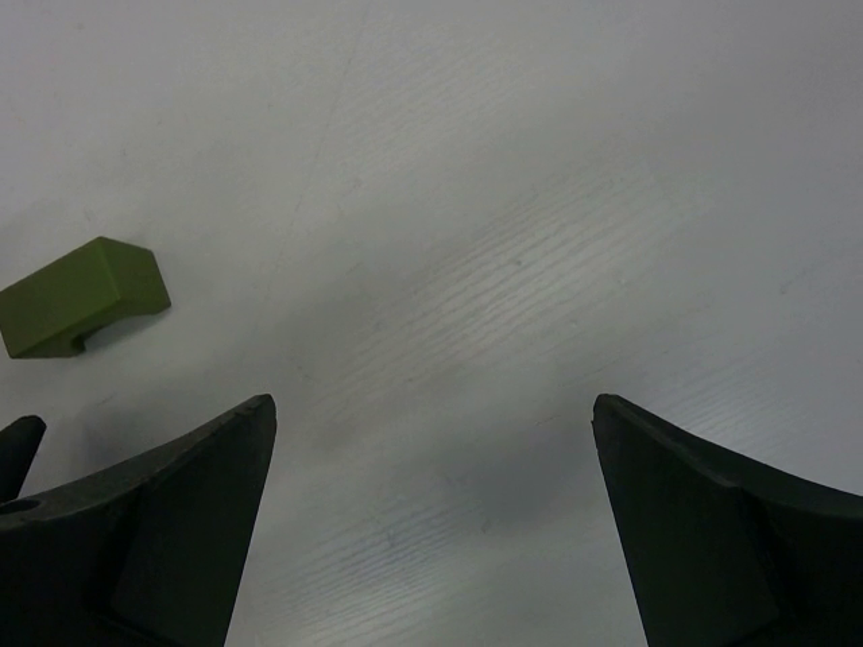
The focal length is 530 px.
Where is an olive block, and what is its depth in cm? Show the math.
Position in the image: (105, 282)
Edges: (58, 260), (94, 330)
Span in the image = sqrt((94 - 58)**2 + (330 - 260)**2) = 79 px
Real span ~ 3.1 cm
Depth = focal length * real span / span in the image = 530 * 3.1 / 79 = 20.8 cm
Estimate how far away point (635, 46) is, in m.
0.196
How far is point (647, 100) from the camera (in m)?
0.196
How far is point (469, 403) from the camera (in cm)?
20.8
